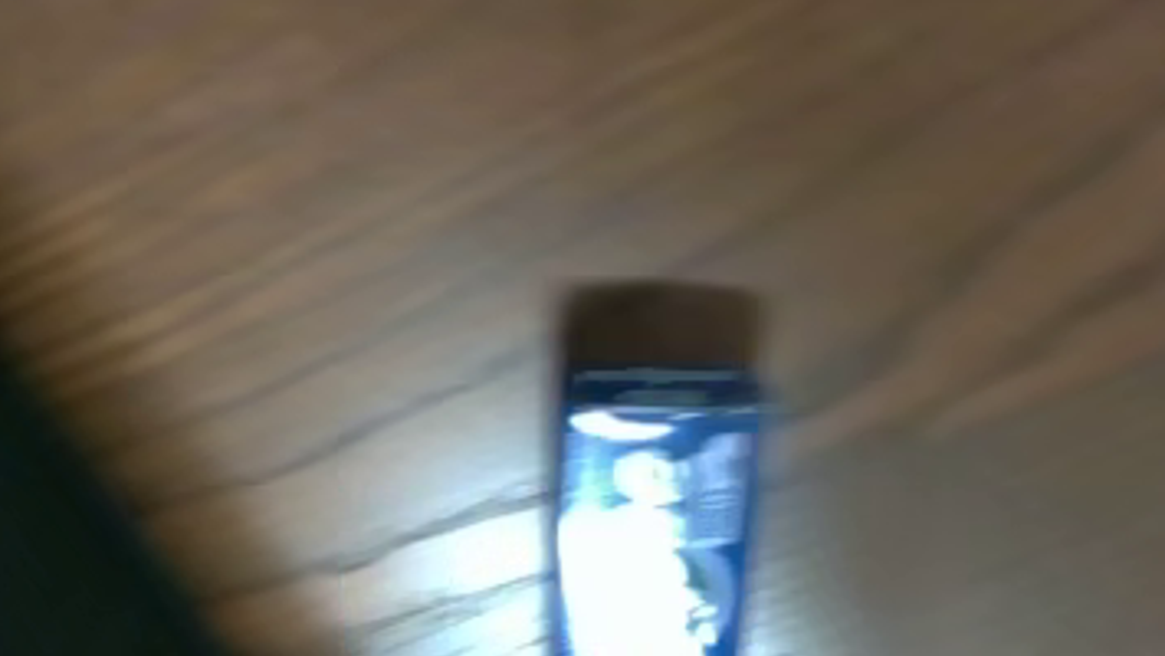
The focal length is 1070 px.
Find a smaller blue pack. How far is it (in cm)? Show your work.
Position in the image: (661, 424)
Edges: (554, 549), (747, 561)
Span in the image = sqrt((747 - 554)**2 + (561 - 549)**2) = 193 px
Real span ~ 3.6 cm
Distance from the camera = focal length * real span / span in the image = 1070 * 3.6 / 193 = 20.0 cm
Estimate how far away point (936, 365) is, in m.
0.206
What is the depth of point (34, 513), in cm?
20.4
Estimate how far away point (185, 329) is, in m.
0.209
